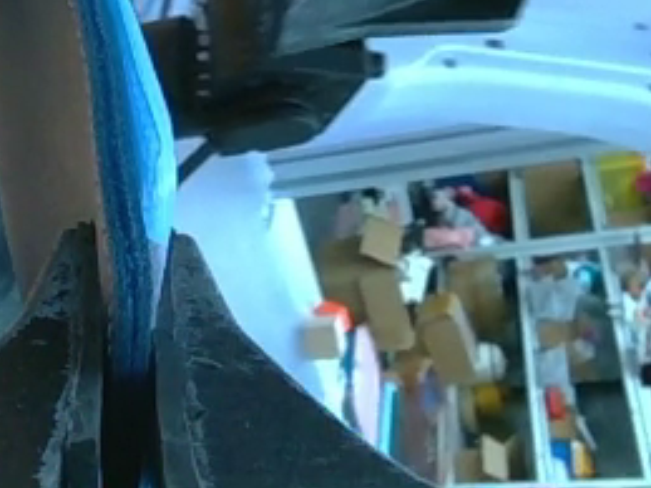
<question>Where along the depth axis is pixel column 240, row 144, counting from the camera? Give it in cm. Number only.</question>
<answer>52</answer>
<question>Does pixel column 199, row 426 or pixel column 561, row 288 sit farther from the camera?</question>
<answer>pixel column 561, row 288</answer>
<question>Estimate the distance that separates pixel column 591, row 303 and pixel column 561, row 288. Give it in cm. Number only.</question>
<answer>16</answer>
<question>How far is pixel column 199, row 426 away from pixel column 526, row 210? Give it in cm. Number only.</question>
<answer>553</answer>
